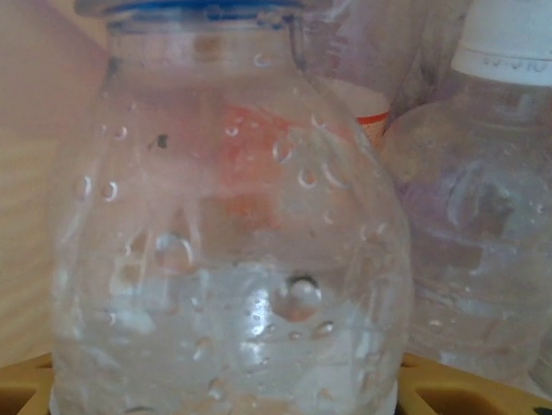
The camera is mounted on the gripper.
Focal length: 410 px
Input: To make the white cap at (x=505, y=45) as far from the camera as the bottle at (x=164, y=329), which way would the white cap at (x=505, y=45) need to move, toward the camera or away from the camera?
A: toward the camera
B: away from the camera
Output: A
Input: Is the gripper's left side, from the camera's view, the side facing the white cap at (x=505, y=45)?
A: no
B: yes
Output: A
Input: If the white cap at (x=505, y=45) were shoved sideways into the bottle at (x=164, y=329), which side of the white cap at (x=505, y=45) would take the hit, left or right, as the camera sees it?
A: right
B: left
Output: B
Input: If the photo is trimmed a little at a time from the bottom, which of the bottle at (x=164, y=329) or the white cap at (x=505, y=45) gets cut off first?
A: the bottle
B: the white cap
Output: A
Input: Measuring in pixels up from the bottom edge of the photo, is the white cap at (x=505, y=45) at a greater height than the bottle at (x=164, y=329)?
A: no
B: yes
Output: B
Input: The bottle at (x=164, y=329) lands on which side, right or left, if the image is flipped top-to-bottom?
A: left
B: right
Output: A
